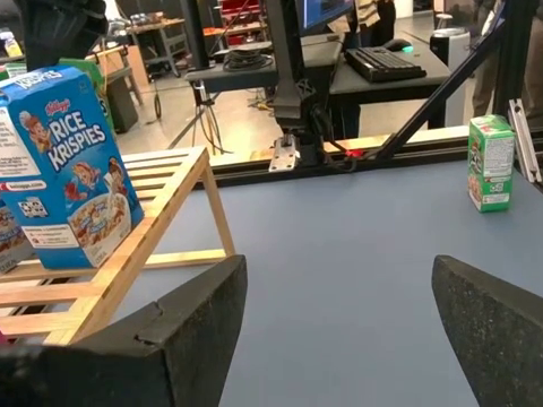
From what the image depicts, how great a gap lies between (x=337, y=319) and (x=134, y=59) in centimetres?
566.3

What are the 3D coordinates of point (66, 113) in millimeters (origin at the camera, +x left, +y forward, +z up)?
(130, 246, 57)

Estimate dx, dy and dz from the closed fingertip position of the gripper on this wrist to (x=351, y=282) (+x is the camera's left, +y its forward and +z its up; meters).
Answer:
(-0.077, 0.333, -0.076)

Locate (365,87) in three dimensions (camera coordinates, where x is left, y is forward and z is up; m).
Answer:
(-0.266, 1.007, 0.325)

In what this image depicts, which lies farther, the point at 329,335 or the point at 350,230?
the point at 350,230

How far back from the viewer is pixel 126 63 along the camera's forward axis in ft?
16.383

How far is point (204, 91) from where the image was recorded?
113.6 centimetres

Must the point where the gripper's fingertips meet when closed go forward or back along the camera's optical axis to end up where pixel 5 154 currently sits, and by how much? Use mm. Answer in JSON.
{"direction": "forward", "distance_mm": 117}

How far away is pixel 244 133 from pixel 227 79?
87.63 inches

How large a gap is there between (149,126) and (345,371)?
4.280 metres

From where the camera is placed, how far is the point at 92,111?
0.881ft

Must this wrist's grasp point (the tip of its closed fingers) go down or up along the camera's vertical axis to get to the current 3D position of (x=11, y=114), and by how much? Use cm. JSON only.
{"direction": "up", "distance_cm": 6.8}

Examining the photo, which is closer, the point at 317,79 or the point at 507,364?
the point at 507,364

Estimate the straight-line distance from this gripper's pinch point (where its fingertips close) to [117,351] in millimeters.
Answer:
67

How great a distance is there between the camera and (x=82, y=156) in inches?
10.09

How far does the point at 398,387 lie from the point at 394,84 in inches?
34.08

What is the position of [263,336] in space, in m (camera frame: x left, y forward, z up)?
(0.008, 0.397, -0.144)

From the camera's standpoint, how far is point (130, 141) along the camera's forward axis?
385.0cm

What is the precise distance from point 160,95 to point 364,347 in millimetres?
5484

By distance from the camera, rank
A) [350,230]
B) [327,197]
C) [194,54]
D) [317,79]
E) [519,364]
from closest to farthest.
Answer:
1. [519,364]
2. [350,230]
3. [327,197]
4. [317,79]
5. [194,54]

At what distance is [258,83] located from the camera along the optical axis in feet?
3.457

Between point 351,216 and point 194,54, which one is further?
point 194,54

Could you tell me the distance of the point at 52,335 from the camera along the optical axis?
21.6 cm

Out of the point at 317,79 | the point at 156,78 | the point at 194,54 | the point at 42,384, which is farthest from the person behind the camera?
the point at 156,78

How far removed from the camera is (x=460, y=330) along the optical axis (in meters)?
0.086

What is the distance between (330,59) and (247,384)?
929mm

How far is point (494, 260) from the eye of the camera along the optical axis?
0.421 metres
